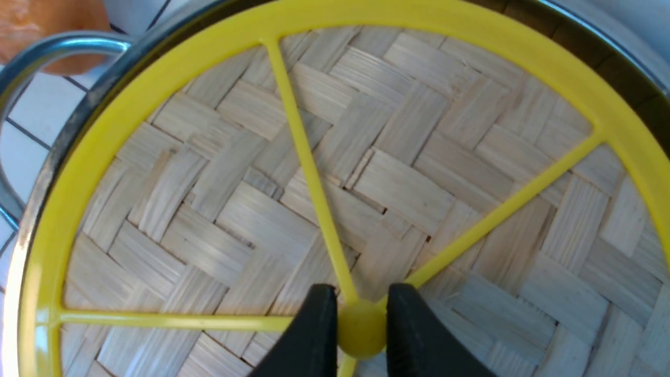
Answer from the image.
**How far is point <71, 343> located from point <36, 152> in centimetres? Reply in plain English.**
The distance of point <71, 343> from point <36, 152> is about 17.3 centimeters.

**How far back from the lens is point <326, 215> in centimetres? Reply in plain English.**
The camera is separated from point <326, 215> by 13.9 centimeters.

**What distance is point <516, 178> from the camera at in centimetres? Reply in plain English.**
Seen from the camera, point <516, 178> lies at a depth of 13.7 centimeters.

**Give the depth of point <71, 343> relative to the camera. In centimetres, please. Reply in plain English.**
Point <71, 343> has a depth from the camera of 15.7 centimeters.

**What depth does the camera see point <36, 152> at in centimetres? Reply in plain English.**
The camera sees point <36, 152> at a depth of 28.2 centimeters.

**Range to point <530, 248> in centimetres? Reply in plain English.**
The camera is separated from point <530, 248> by 13.9 centimeters.

